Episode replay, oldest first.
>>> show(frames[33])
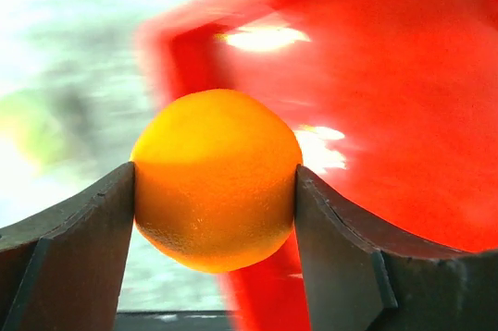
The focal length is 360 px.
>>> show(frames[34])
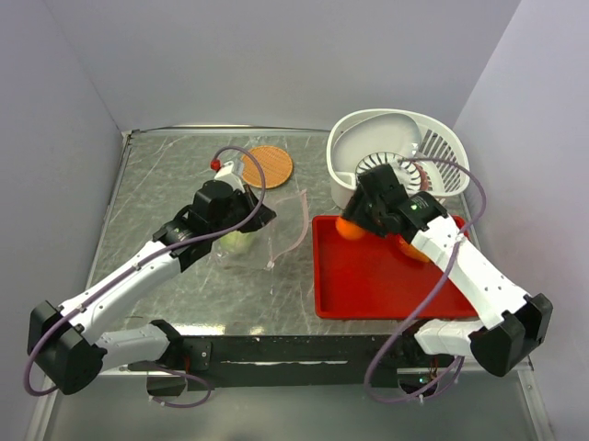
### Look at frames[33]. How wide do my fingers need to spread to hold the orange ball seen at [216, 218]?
5.8 cm.

